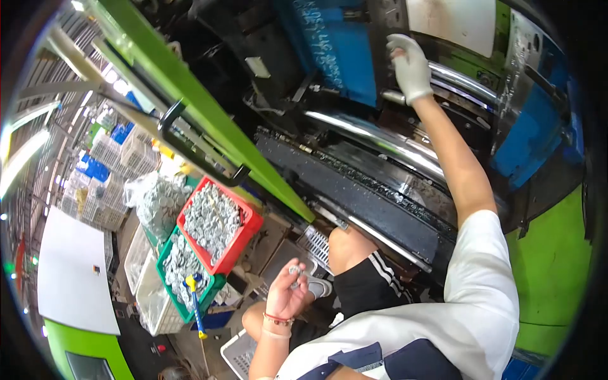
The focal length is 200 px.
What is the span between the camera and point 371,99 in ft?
1.397

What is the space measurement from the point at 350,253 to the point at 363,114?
1.838ft

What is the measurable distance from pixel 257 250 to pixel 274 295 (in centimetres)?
55.2

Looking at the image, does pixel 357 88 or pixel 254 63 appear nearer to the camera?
pixel 254 63

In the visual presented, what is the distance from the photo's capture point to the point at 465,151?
215mm

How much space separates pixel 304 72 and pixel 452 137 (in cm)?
37.8

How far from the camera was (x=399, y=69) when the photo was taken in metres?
0.235

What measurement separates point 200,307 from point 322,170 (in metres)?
0.619

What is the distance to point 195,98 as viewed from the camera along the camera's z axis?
176 millimetres

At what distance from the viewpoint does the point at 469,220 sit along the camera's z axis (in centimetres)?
21.2

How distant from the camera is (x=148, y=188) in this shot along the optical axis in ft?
2.167

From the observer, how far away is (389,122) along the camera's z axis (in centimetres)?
71.1

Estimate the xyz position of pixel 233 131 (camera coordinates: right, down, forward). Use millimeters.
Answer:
(-88, -83, 237)

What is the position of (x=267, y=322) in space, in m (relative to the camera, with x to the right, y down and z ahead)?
(-0.067, 0.260, 0.335)

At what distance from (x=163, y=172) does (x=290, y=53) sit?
1029 millimetres

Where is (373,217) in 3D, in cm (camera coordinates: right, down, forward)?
(20.4, 6.1, 51.5)

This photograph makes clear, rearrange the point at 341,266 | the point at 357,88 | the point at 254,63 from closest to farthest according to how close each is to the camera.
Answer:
the point at 254,63 → the point at 357,88 → the point at 341,266

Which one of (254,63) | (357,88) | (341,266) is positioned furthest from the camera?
(341,266)

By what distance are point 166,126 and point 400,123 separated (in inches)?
31.45

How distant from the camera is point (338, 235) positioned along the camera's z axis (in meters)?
0.535

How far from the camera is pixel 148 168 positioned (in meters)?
1.980

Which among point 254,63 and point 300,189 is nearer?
point 254,63
